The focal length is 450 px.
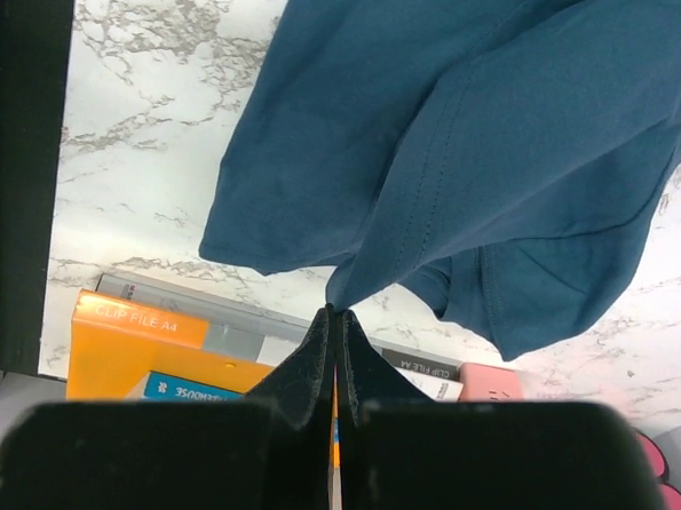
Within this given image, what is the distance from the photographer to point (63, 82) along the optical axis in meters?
0.226

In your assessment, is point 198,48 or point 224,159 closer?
point 198,48

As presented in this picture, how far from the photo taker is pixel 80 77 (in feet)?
0.722

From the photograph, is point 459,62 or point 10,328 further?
point 10,328

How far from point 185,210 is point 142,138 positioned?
52mm

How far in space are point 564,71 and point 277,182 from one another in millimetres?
148

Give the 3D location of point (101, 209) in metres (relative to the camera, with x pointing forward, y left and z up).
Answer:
(0.278, 0.149, 0.028)

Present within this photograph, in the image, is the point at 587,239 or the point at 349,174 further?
the point at 587,239

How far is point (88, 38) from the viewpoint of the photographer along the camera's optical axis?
208 mm

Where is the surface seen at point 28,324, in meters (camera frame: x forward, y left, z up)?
(0.362, 0.255, -0.057)

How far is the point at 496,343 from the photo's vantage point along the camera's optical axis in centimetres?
31.0

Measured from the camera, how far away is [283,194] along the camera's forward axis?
0.819 ft

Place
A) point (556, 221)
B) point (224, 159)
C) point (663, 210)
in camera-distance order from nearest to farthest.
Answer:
point (224, 159) → point (556, 221) → point (663, 210)

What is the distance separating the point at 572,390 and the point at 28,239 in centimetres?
51.4

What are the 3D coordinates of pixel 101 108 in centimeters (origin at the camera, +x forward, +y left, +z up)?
(23.2, 12.4, 7.7)

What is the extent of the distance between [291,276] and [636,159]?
0.226m

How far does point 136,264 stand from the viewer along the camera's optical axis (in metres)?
0.311

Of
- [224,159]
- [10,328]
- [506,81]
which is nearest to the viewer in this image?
[506,81]

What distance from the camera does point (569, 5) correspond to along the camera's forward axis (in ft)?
0.671

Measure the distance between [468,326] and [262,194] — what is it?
0.572ft

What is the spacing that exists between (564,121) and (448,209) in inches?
2.55

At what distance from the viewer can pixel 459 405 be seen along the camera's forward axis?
0.034 meters

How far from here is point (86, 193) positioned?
268 mm
